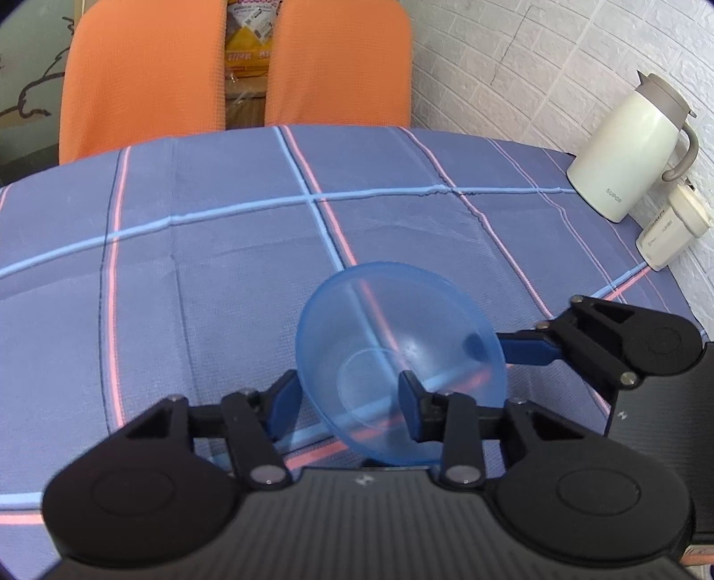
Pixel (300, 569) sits 3.6 centimeters from the camera.
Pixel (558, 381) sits 21.1 centimeters from the camera.
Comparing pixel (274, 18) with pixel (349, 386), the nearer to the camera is pixel (349, 386).
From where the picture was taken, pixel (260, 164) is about 25.2 centimeters away.
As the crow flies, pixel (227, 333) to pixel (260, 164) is 15.6 centimeters.
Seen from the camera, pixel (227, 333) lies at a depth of 16.6 centimeters.
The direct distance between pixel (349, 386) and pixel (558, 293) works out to 21.8 centimeters.
